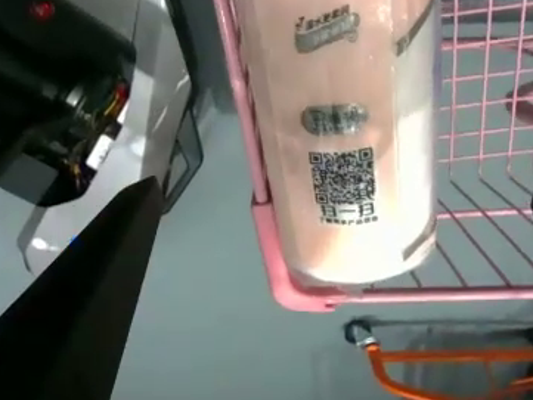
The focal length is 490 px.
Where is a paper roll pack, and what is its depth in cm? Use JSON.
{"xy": [332, 2], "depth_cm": 17.0}
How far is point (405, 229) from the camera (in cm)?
22.9
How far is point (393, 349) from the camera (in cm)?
143.3
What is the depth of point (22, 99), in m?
0.705
